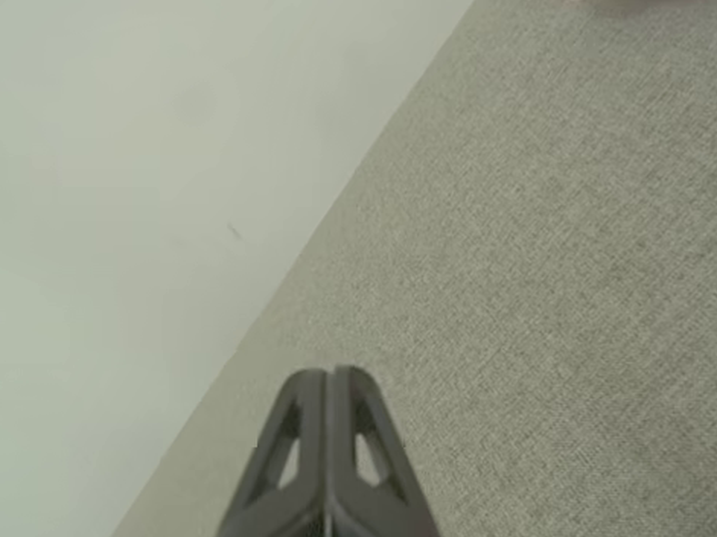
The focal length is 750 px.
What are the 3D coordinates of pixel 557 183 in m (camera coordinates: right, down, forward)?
(0.072, -0.030, 0.277)

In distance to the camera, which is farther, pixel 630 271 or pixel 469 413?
pixel 469 413

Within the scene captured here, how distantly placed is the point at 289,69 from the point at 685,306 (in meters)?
0.469

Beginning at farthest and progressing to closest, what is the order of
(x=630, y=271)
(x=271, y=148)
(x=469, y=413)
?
(x=271, y=148)
(x=469, y=413)
(x=630, y=271)

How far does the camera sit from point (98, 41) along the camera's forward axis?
0.585 m

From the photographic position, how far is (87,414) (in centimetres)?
69.6

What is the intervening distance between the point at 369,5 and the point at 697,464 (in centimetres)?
50.7

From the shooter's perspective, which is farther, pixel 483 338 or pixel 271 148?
pixel 271 148

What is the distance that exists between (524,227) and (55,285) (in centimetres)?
48.8

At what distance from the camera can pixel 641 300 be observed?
8.66 inches

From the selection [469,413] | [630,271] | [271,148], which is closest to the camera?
[630,271]

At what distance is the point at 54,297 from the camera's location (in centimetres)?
64.8

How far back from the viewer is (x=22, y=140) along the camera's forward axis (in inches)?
23.57

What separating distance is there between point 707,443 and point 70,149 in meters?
0.550

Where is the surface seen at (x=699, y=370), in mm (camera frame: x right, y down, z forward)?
(89, 27, 192)

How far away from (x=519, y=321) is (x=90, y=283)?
487mm

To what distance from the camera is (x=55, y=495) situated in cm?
72.0

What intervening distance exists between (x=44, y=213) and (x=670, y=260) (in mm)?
535

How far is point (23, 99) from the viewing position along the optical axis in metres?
0.588

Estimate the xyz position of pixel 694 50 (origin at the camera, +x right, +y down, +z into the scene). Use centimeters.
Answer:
(11.0, -7.1, 25.5)

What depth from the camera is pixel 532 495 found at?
0.217 meters

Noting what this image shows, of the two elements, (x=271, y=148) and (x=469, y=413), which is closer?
(x=469, y=413)

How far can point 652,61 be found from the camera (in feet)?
0.883
